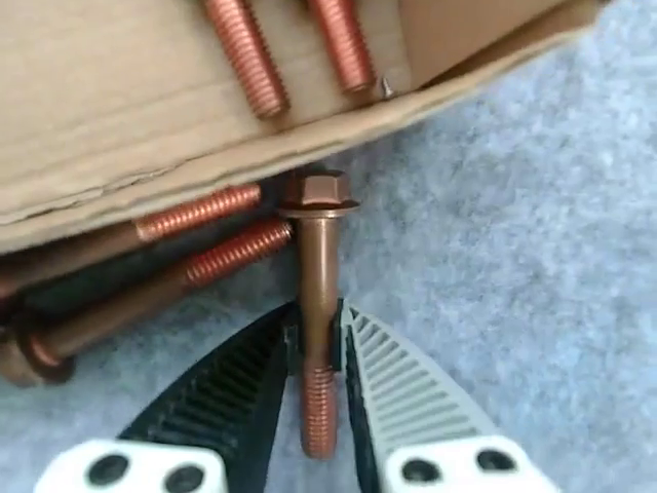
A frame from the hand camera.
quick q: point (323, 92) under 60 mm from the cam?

No

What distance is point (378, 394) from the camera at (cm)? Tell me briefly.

Point (378, 394) is at a depth of 9.1 cm.

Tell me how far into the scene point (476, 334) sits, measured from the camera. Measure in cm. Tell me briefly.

Seen from the camera, point (476, 334) lies at a depth of 14.8 cm.

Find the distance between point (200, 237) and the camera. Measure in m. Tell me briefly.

From the viewpoint of this photo, point (200, 237) is 0.130 m away.

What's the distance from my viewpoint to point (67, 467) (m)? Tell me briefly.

Looking through the camera, point (67, 467) is about 0.068 m away.

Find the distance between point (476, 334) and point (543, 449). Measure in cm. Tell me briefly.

Point (543, 449) lies at a distance from point (476, 334) of about 5.0 cm.

